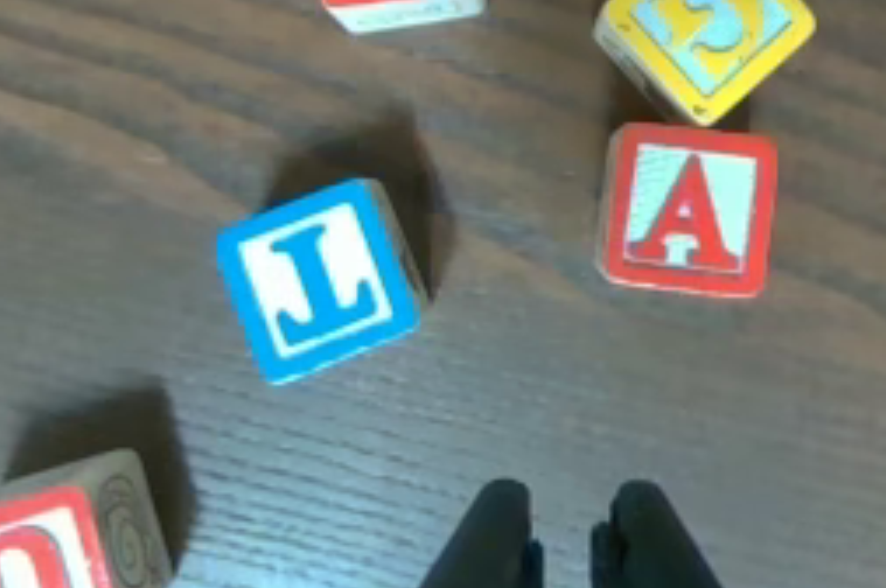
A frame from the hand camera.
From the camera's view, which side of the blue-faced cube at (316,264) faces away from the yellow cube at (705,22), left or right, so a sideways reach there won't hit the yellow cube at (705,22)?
left
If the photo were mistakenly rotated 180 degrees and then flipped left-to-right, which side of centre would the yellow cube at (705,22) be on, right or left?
right
